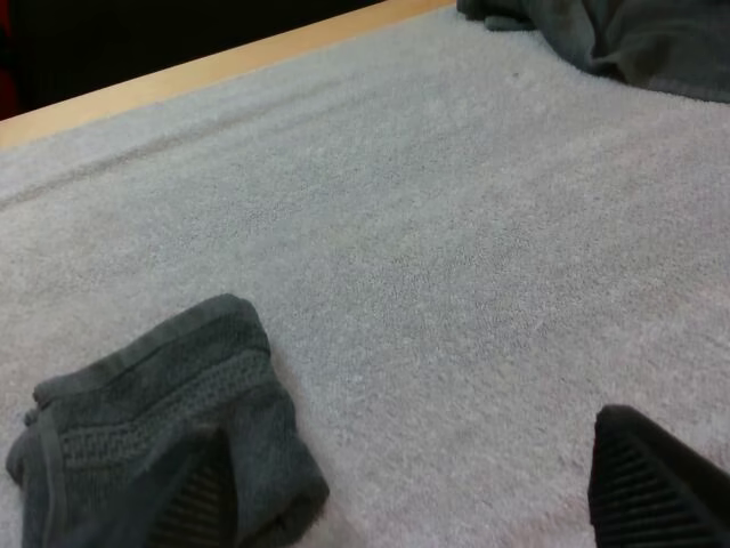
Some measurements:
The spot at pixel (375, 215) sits 0.36 metres from the camera.
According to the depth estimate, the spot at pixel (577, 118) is 0.39 metres from the camera.
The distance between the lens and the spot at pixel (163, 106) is 0.43 metres.
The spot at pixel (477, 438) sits 0.27 metres from the camera.
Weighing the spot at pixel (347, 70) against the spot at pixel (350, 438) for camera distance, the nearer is the spot at pixel (350, 438).
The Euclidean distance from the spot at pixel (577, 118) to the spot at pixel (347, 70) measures 0.14 metres.
